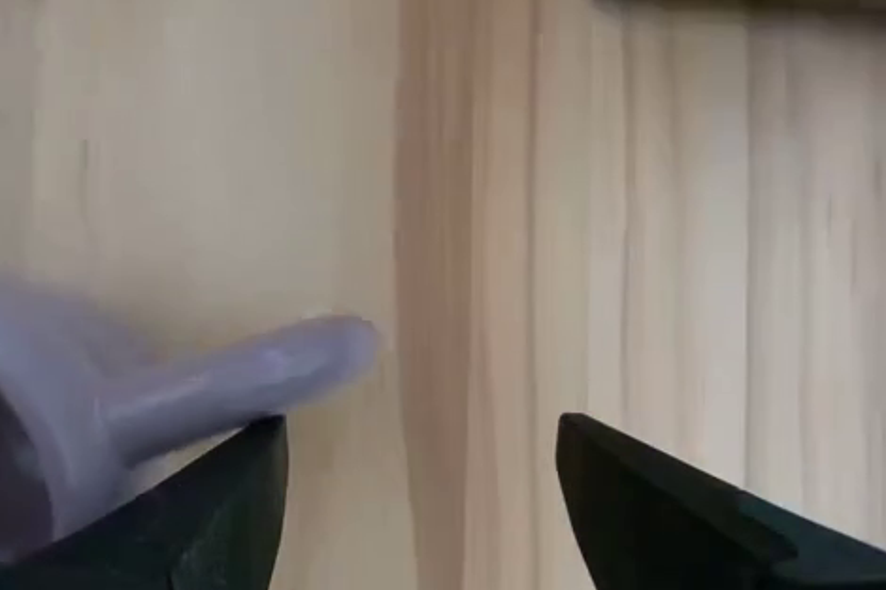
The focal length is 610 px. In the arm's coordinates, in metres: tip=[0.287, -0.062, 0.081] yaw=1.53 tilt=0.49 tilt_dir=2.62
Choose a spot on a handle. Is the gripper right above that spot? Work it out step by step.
Handle: pixel (253, 374)
Spot straight below the gripper: (337, 409)
Offset right in the picture ≈ -0.031 m
Offset up in the picture ≈ 0.011 m
Picture right, in the arm's axes = (cos(yaw), sin(yaw)) = (cos(1.53), sin(1.53)) = (0.041, 0.999)
Picture up, in the arm's axes = (-sin(yaw), cos(yaw)) = (-0.999, 0.041)
Move = offset right × picture right + offset up × picture up = -0.031 × (0.041, 0.999) + 0.011 × (-0.999, 0.041) = (-0.012, -0.031) m
Goal = tip + move = (0.287, -0.062) + (-0.012, -0.031) = (0.275, -0.093) m
Length of the move = √((-0.012)² + (-0.031)²) = 0.033 m
Lined up (within 0.02 m)? 0.033 ≥ 0.02, so no
